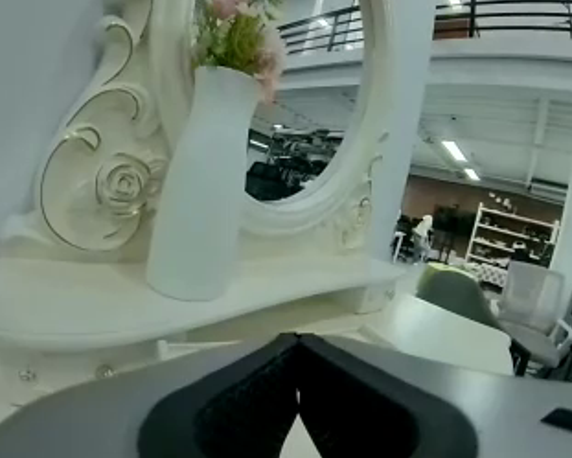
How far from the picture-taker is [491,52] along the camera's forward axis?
6.354ft

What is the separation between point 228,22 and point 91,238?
266 millimetres

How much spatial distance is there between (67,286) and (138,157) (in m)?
0.15

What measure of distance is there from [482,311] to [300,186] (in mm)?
947

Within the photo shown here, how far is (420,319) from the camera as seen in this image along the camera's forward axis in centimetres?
60.3

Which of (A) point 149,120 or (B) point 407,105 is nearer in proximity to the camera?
(A) point 149,120

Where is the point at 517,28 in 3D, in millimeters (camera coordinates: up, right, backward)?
(2018, 2401, -1888)

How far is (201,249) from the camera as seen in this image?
0.921ft

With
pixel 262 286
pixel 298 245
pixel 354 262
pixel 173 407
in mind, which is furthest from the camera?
pixel 354 262

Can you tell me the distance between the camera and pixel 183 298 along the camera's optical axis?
275 millimetres

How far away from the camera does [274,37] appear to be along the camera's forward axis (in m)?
0.24

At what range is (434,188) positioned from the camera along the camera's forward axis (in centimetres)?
517.3

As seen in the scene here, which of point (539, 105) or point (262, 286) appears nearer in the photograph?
point (262, 286)

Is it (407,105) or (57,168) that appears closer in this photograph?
(57,168)

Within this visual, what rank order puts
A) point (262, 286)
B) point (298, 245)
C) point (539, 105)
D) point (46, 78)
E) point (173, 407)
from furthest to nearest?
point (539, 105) → point (298, 245) → point (262, 286) → point (46, 78) → point (173, 407)

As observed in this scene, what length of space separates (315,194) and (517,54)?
2.86 m

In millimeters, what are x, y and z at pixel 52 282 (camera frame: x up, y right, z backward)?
(-55, -219, -219)

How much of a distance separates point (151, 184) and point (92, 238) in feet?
0.29

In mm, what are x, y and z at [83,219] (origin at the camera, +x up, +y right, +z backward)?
(6, -216, -260)

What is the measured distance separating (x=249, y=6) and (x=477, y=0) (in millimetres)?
3682

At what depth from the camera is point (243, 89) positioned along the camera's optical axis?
0.26 m

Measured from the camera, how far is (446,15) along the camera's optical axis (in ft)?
7.52

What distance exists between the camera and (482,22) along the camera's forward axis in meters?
2.11
